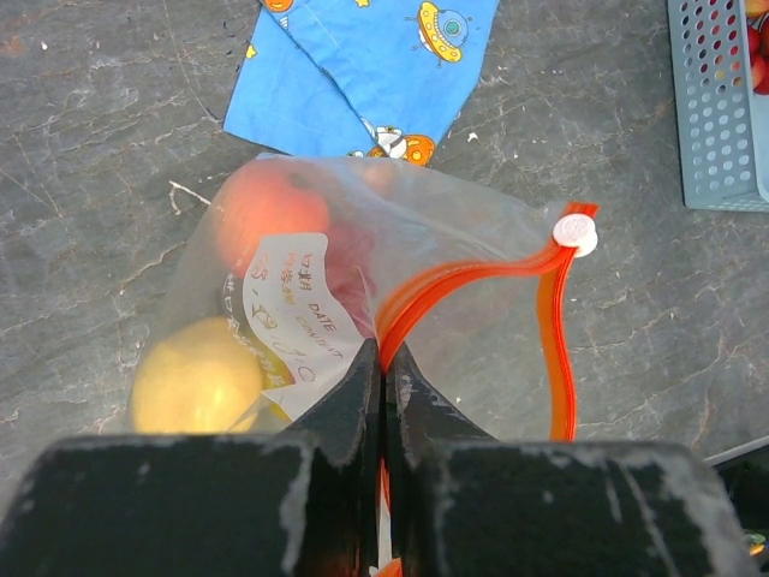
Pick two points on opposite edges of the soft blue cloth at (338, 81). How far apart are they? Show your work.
True size: about 19.9 cm
Endpoints: (237, 81), (477, 81)
Size in the image = 477 - 237 = 240 px
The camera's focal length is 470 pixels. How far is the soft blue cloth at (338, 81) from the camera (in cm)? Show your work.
Distance = focal length * true size / size in the image = 470 * 19.9 / 240 = 39.0 cm
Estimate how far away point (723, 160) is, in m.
0.45
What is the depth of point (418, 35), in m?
0.40
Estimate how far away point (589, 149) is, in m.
0.46
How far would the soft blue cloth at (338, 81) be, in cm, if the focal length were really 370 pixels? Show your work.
Distance = focal length * true size / size in the image = 370 * 19.9 / 240 = 30.7 cm
